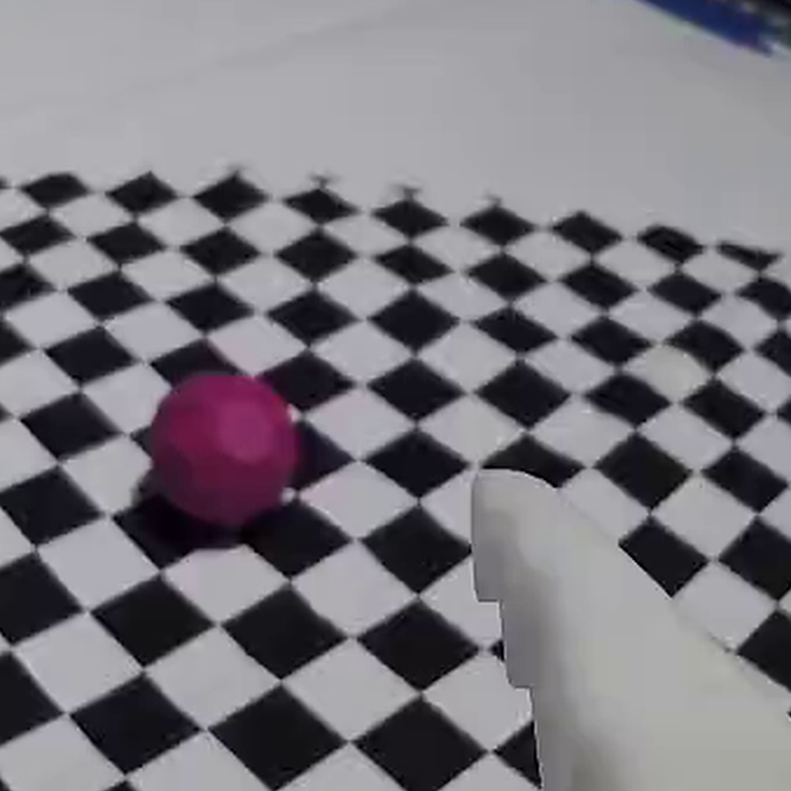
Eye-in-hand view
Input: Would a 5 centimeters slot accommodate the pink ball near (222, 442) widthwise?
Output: Yep
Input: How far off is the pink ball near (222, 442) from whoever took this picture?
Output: 268 millimeters
